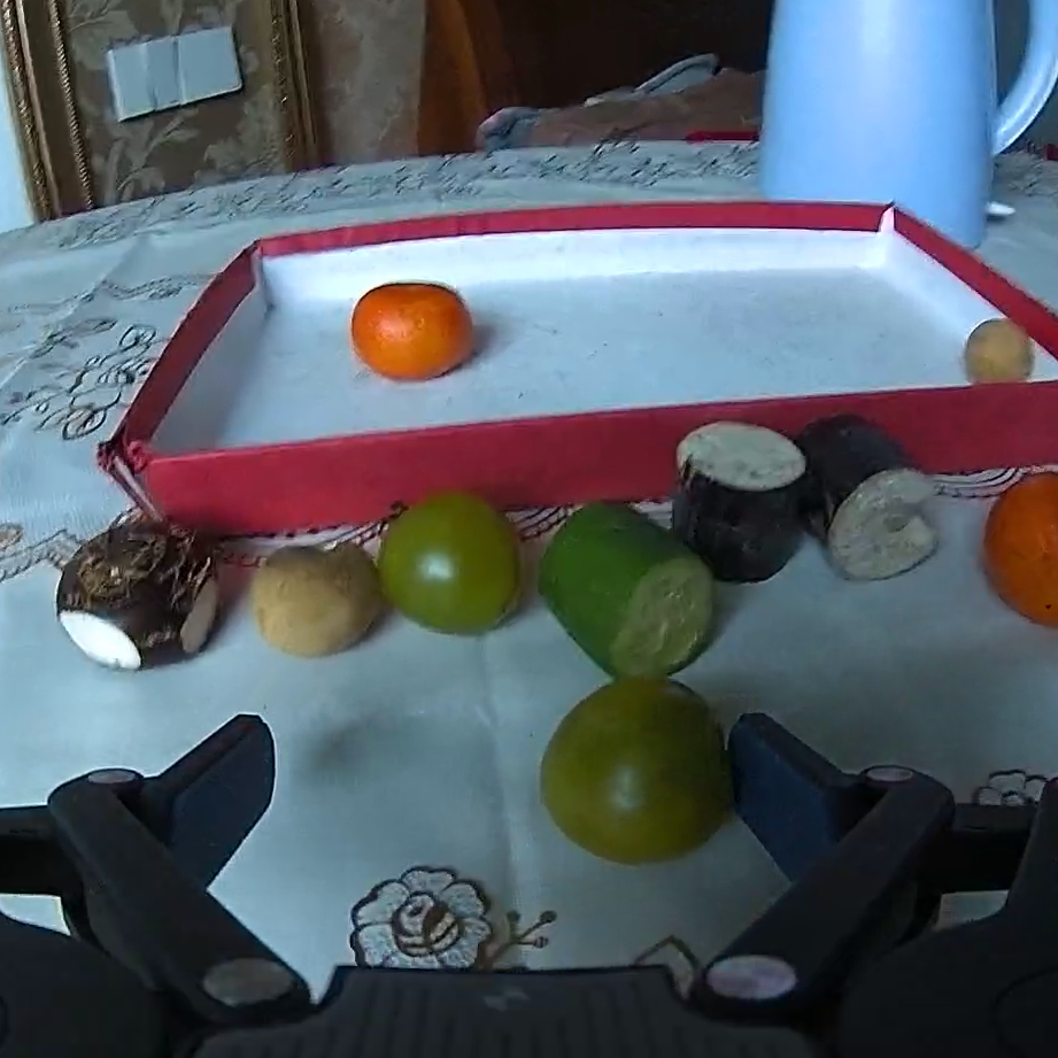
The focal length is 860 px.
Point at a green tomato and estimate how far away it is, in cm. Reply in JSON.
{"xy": [633, 769], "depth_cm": 13.9}
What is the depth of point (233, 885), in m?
0.148
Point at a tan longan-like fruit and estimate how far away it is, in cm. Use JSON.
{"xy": [317, 596], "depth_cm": 19.2}
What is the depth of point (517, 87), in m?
1.210
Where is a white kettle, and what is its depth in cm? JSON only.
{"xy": [892, 33], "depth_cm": 38.3}
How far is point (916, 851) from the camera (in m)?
0.077
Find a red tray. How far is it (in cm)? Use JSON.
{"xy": [627, 458], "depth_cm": 23.0}
